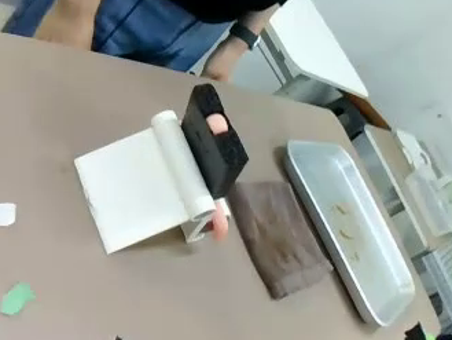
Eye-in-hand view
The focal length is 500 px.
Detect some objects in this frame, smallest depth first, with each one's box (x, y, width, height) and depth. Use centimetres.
green paper piece: [0, 282, 36, 33]; 36.4 cm
white paper roll: [151, 110, 63, 110]; 45.2 cm
white paper piece: [76, 111, 138, 142]; 46.9 cm
brown cloth: [228, 182, 104, 117]; 69.0 cm
silver metal tray: [286, 140, 129, 186]; 93.7 cm

